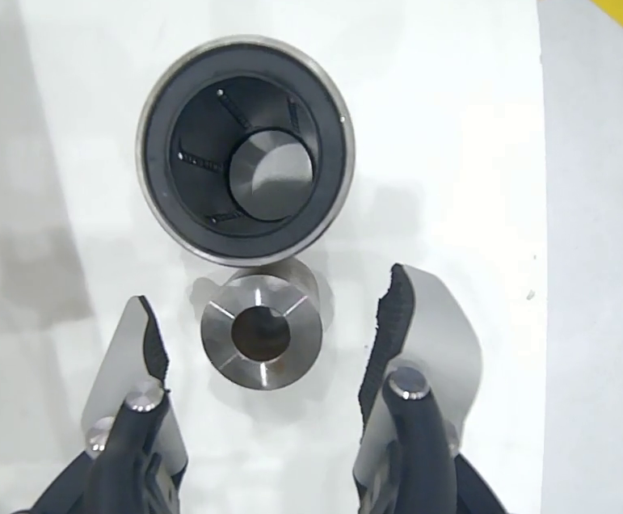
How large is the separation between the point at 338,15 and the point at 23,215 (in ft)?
0.508

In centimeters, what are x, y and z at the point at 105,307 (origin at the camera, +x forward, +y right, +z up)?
(16.6, -9.4, -2.2)

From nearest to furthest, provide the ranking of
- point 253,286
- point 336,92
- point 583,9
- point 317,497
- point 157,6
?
point 336,92, point 253,286, point 157,6, point 317,497, point 583,9

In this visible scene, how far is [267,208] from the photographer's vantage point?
158 mm

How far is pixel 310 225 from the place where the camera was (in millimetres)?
90

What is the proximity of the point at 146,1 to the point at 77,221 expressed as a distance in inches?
3.63

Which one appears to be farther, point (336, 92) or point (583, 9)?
point (583, 9)

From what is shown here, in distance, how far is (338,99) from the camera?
0.086 meters

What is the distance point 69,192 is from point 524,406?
21.9 centimetres

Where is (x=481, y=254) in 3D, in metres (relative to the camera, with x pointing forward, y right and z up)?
(0.158, 0.068, 0.001)

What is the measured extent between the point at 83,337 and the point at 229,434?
0.082 meters

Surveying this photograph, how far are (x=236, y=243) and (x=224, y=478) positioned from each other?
14.3 centimetres

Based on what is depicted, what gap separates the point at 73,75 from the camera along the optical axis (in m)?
0.153

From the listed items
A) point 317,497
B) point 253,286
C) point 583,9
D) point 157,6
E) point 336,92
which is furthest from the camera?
point 583,9

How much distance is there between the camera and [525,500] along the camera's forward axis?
0.562 feet

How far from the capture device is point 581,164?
71.1 cm

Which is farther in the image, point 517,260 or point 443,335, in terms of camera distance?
point 517,260

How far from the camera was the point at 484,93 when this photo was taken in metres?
0.150

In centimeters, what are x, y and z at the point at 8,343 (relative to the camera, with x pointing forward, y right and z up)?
(17.0, -14.7, -4.1)

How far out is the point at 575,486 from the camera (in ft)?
2.518

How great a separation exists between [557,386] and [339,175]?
34.04 inches

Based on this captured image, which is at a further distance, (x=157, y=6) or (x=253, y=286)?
(x=157, y=6)

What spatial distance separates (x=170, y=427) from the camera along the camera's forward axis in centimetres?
8.3
